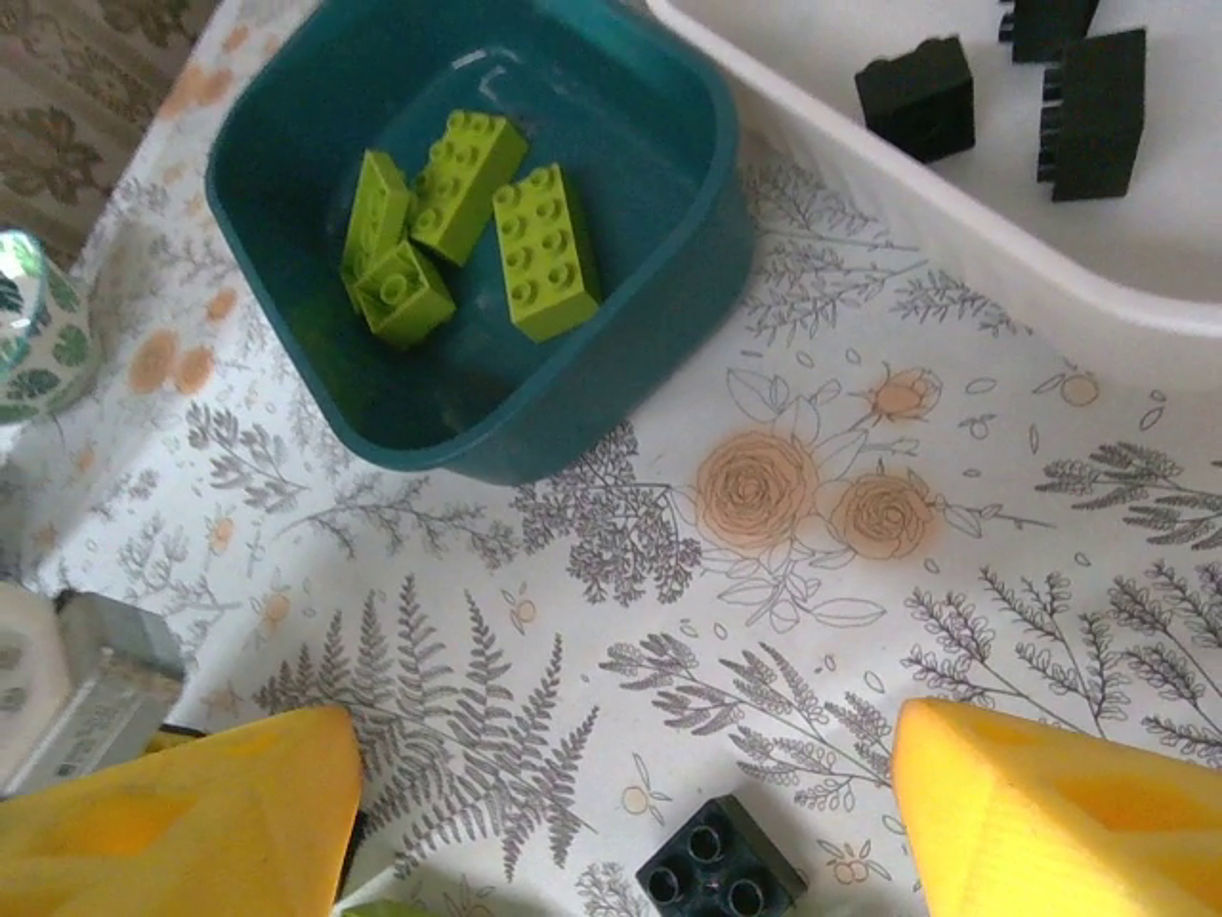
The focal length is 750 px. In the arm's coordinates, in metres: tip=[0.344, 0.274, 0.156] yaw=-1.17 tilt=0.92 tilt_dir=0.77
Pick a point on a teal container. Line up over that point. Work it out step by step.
Teal container: at (575, 409)
Spot straight below the gripper: (833, 754)
Offset right in the image ~ -0.060 m
Offset up in the image ~ 0.102 m
Image right, in the arm's axes = (cos(yaw), sin(yaw)) = (cos(-1.17), sin(-1.17)) = (0.390, -0.921)
Image up, in the arm's axes = (-sin(yaw), cos(yaw)) = (0.921, 0.390)
Move = offset right * image right + offset up * image up = -0.060 * (0.390, -0.921) + 0.102 * (0.921, 0.390) = (0.071, 0.095) m
Goal = tip + move = (0.344, 0.274) + (0.071, 0.095) = (0.415, 0.369) m
Distance to move = sqrt(0.071**2 + 0.095**2) = 0.119 m
Lined up already (within 0.02 m)? 0.119 >= 0.02, so no
